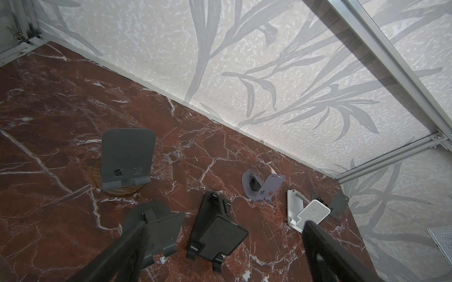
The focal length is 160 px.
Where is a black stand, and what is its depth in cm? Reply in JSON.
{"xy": [217, 236], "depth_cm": 26.6}
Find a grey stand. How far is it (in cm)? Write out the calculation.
Location: (269, 188)
Endpoints: (242, 184), (277, 189)
Apparent span = √((277 − 242)² + (189 − 184)²) = 35 px
Physical span ≈ 9.4 cm
Depth = focal length × physical span / apparent span = 160 × 9.4 / 35 = 43.0 cm
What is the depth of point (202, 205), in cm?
34.3
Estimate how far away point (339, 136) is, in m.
0.610
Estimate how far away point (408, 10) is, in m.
0.335
